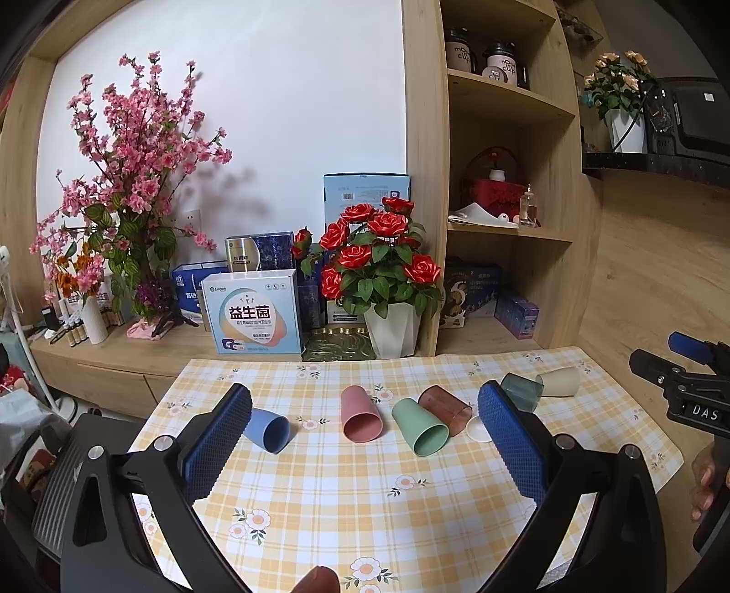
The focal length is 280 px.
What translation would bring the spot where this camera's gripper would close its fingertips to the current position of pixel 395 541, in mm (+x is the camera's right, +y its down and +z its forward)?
(45, 293, 151)

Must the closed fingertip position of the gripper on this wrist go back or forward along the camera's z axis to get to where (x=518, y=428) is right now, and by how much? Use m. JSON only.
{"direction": "back", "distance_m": 0.054}

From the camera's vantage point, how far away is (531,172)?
759 millimetres

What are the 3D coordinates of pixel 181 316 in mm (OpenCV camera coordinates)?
(-713, 53, 939)

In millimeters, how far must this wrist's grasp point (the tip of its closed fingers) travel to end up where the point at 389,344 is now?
608

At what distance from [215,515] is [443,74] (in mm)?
943

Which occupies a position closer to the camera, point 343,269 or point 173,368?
point 343,269

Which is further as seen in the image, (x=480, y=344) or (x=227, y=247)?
(x=480, y=344)

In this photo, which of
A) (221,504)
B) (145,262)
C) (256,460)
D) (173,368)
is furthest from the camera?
(145,262)

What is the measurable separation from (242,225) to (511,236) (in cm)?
100.6

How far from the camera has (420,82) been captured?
0.592 meters

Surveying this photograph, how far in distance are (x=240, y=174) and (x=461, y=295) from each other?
87.4 centimetres

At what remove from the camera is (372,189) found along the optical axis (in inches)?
32.62

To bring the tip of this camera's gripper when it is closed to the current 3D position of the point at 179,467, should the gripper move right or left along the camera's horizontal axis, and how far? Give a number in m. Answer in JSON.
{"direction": "left", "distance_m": 0.053}

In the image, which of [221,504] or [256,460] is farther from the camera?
[256,460]

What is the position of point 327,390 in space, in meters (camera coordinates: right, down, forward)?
(-0.081, 0.195, 0.609)

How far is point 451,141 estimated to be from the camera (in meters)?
0.805

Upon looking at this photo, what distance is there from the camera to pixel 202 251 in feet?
3.108

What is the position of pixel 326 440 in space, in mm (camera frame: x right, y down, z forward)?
(-68, 252, 471)

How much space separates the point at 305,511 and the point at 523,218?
86.1 cm

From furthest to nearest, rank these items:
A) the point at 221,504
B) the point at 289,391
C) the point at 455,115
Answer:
the point at 455,115 → the point at 289,391 → the point at 221,504

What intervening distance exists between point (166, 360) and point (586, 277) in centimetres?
135.0

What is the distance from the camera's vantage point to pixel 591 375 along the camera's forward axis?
0.588m

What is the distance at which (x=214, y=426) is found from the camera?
77 millimetres

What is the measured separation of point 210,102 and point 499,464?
1355 millimetres

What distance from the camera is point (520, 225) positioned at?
0.700 meters

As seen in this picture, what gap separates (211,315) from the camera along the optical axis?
731 millimetres
